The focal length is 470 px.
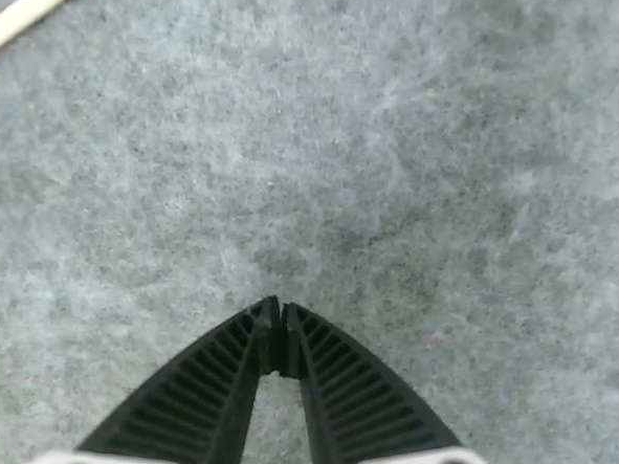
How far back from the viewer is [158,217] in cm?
13.1

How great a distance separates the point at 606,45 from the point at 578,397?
4.03 inches

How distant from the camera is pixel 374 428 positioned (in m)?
0.08

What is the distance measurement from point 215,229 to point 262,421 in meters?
0.06

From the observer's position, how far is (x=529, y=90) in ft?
0.44

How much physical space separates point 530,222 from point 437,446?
3.17 inches

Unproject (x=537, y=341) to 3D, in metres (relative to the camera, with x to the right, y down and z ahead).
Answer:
(0.067, 0.032, 0.137)

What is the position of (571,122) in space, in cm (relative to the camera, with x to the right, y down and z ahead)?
(7.5, -3.1, 13.5)

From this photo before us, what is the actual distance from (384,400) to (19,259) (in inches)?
4.07

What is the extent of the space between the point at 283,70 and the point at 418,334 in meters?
0.08

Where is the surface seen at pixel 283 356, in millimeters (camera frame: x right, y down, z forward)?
(-7, 32, 121)

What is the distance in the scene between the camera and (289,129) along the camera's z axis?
0.433 ft

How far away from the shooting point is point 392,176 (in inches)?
5.24

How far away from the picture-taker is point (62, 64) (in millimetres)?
128

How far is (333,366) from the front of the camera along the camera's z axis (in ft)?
0.33

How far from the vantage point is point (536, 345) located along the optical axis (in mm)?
137

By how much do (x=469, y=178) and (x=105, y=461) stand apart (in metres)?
0.11

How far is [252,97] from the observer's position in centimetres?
13.2
